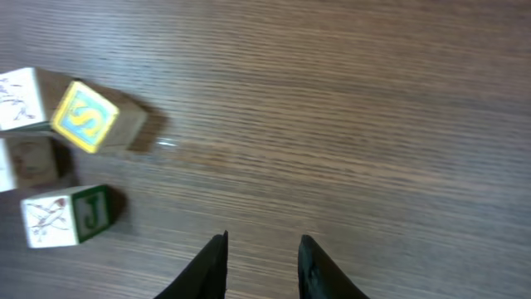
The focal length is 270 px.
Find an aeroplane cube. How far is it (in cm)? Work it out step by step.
Position in the image: (34, 86)
Opposite edges: (36, 68), (36, 129)
Apparent size = 129 − 68 = 61 px
Real size ≈ 3.4 cm
Depth = focal length × real size / apparent size = 270 × 3.4 / 61 = 15.0 cm
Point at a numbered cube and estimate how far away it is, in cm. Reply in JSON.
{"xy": [65, 214], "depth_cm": 14.9}
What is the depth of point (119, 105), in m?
0.148
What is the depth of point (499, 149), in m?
0.150
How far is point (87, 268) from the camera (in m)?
0.185
